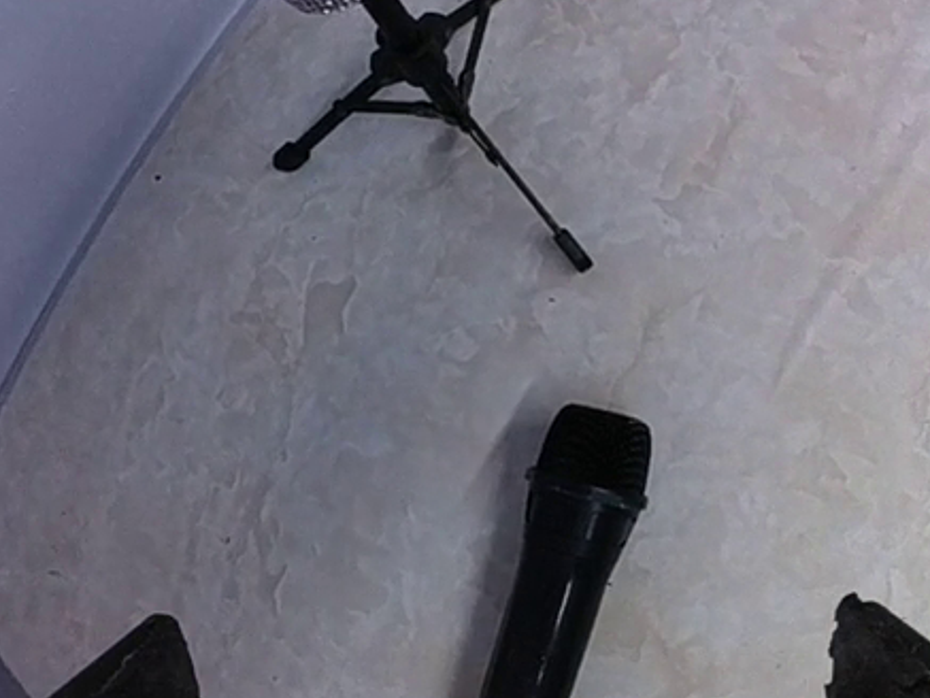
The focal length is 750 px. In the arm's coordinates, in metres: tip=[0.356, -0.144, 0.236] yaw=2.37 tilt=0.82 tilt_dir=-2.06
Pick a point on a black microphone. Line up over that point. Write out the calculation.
Black microphone: pixel (590, 477)
Spot straight below the gripper: (668, 568)
Error right in the picture ~ -0.025 m
Error up in the picture ~ 0.039 m
Picture right, in the arm's axes = (cos(yaw), sin(yaw)) = (cos(2.37), sin(2.37)) = (-0.717, 0.697)
Picture up, in the arm's axes = (-sin(yaw), cos(yaw)) = (-0.697, -0.717)
Move = error right * picture right + error up * picture up = -0.025 * (-0.717, 0.697) + 0.039 * (-0.697, -0.717) = (-0.009, -0.045) m
New position = tip + move = (0.356, -0.144) + (-0.009, -0.045) = (0.347, -0.189) m
Length of the move = sqrt((-0.009)**2 + (-0.045)**2) = 0.046 m
Lined up already (within 0.02 m)? 0.046 >= 0.02, so no
